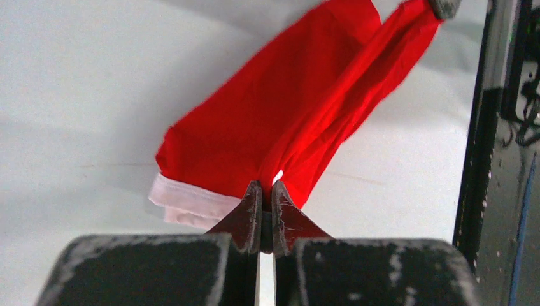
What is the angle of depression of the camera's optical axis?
74 deg
